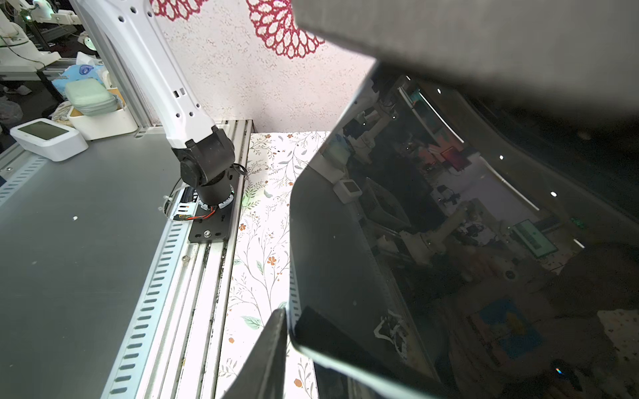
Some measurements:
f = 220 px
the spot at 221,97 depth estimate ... 64.6cm
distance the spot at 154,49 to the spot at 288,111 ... 42.7cm
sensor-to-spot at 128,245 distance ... 40.0cm
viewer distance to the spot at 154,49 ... 29.3cm
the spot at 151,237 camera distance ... 41.2cm
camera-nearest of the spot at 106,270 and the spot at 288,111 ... the spot at 106,270
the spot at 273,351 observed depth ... 6.9cm
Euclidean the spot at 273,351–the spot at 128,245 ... 46.6cm
